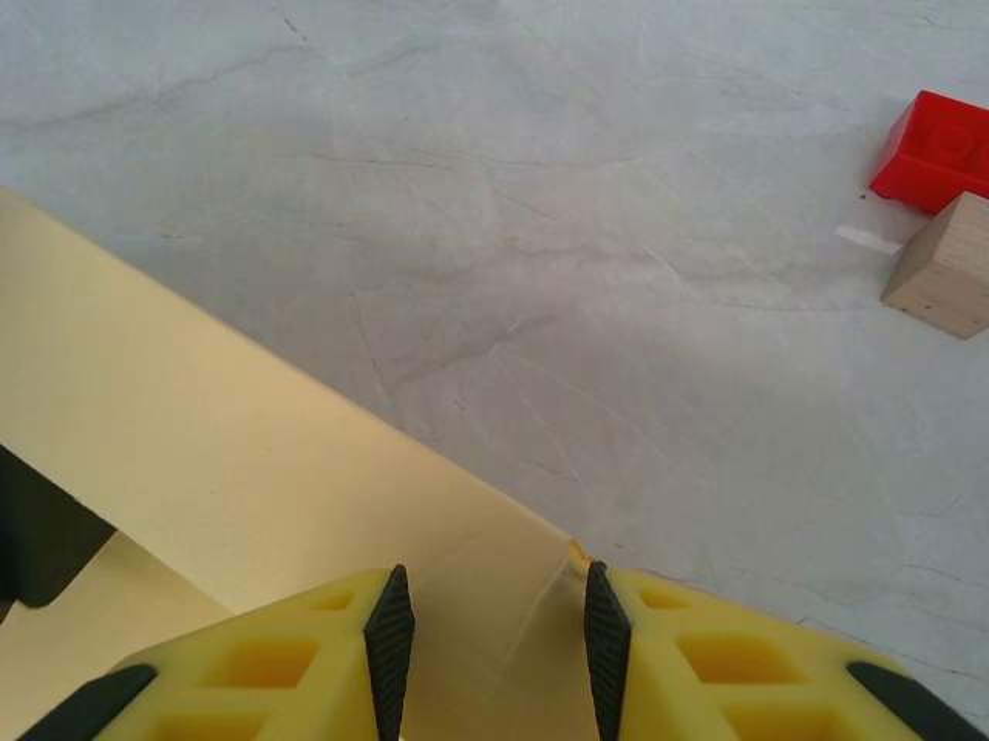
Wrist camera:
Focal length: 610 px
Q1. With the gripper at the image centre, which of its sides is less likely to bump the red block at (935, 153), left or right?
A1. left

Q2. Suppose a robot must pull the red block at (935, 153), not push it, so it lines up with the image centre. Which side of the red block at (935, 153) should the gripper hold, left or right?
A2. left

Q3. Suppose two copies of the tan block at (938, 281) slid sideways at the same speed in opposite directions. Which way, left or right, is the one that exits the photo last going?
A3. left

